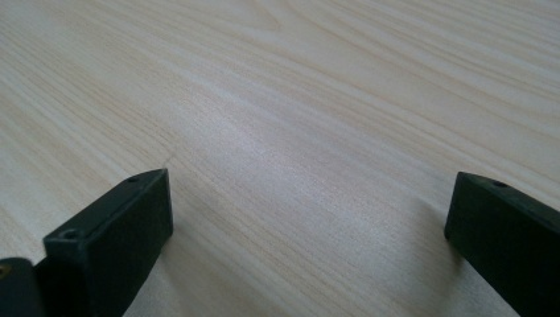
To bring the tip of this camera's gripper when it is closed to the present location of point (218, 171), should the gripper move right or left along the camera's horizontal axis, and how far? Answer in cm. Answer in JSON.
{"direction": "left", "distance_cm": 3.2}

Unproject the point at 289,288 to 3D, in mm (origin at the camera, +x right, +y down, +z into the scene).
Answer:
(3, 40, 89)

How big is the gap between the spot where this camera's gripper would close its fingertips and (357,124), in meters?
0.031

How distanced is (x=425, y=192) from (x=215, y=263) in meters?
0.077

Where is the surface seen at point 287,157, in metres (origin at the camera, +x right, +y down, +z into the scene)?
(0.003, 0.000, 0.110)

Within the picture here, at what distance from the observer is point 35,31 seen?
0.466ft

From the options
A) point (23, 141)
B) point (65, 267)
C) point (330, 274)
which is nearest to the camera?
point (65, 267)

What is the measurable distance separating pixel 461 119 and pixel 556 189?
0.040 meters

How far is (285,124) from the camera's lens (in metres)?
0.117

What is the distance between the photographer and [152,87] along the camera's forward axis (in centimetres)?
12.6

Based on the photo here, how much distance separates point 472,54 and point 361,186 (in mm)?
90

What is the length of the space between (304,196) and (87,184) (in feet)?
0.261

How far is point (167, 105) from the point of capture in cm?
12.1

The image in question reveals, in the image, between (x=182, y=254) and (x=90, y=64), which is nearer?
(x=182, y=254)

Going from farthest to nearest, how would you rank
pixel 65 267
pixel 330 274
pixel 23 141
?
pixel 23 141
pixel 330 274
pixel 65 267

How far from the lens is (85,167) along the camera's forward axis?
10.8 centimetres

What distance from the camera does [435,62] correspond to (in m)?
0.132

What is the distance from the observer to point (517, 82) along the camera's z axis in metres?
0.126

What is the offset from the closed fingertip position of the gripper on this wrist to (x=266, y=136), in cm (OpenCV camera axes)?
(-1.4, -1.5, 0.2)

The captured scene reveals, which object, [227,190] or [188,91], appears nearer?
[227,190]

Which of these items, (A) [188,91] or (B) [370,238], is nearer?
(B) [370,238]

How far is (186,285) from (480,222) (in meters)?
0.085

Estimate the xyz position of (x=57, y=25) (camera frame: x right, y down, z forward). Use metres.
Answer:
(-0.112, -0.067, 0.144)

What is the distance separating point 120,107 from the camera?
12.1cm

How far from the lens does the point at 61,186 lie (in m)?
0.104

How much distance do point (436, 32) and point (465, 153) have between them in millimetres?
68

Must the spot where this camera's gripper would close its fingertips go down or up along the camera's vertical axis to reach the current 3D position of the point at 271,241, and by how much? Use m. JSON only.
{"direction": "down", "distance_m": 0.021}
